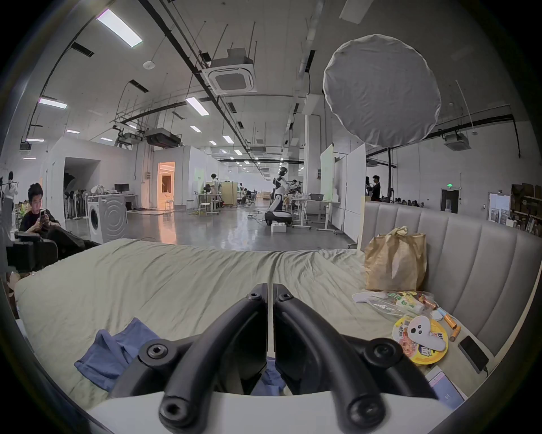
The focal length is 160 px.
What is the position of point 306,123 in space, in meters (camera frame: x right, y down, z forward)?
(1.386, -3.678, 5.502)

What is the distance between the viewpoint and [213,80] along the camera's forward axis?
7.948 feet

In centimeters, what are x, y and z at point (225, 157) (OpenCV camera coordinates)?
(-223.1, -291.9, 725.3)

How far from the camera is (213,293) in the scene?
0.535 metres

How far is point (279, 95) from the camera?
4.978 meters

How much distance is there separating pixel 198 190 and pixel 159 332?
7.268 metres

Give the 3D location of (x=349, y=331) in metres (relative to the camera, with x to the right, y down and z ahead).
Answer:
(0.229, 0.331, 0.354)

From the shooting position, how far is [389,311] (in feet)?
1.282

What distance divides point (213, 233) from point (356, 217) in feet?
9.442

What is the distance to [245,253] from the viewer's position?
0.968 m

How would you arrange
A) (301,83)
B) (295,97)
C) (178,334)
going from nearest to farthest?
(178,334), (301,83), (295,97)

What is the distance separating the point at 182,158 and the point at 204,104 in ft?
9.675

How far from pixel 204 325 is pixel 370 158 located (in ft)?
32.914

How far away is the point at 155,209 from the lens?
5823 millimetres

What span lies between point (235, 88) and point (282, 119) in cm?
395.1

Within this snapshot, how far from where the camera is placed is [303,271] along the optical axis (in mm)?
752

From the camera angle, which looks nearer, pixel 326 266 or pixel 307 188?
pixel 326 266

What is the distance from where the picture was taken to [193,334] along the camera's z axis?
328 mm

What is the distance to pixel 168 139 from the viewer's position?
5.364 meters

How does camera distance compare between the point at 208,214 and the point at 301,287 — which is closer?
the point at 301,287

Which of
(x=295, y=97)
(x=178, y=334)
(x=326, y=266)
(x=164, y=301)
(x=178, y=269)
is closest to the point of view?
(x=178, y=334)

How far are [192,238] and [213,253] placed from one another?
7.477 ft

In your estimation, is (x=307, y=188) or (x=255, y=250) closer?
(x=255, y=250)
